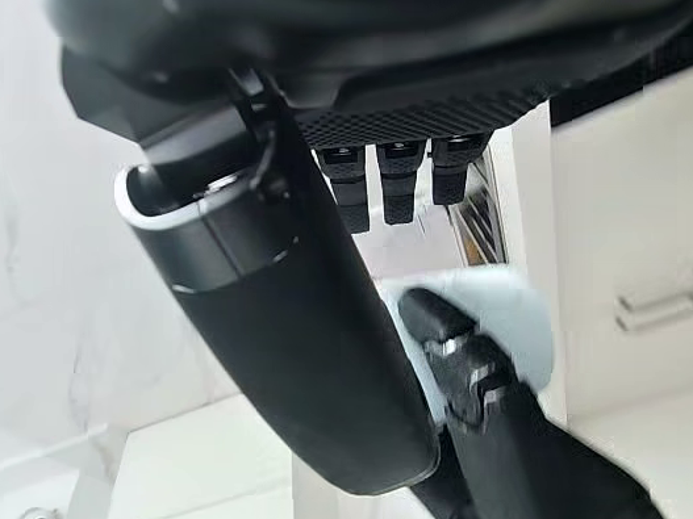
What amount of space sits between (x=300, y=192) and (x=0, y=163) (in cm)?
103.6

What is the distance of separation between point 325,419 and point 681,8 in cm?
8.0

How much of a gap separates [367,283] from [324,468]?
4.3 cm

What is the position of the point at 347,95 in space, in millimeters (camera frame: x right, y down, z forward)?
(0, -25, 62)

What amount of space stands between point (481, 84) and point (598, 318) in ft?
2.50

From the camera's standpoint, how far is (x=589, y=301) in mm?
657

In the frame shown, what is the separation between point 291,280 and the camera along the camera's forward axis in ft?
0.21

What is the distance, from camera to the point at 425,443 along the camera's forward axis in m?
0.09

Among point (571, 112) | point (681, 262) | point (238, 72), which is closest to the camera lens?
point (238, 72)

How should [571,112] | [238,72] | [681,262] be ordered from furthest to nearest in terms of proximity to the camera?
[681,262] → [571,112] → [238,72]

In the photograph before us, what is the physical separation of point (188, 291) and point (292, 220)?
0.02m

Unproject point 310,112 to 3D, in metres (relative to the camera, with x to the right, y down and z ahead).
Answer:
(-0.006, -0.025, 0.068)

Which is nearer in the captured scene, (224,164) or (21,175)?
(224,164)

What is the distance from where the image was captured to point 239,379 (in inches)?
2.83

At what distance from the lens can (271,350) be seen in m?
0.07

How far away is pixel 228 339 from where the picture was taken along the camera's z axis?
0.07m

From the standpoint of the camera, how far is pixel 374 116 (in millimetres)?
68

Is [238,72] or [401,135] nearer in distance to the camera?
[238,72]

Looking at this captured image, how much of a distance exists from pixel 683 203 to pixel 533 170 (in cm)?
27.4

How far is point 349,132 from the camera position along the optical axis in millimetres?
77

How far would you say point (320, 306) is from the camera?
0.216ft

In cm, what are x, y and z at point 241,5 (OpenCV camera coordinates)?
(-1.2, -2.9, 4.7)

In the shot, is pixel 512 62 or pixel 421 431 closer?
pixel 512 62
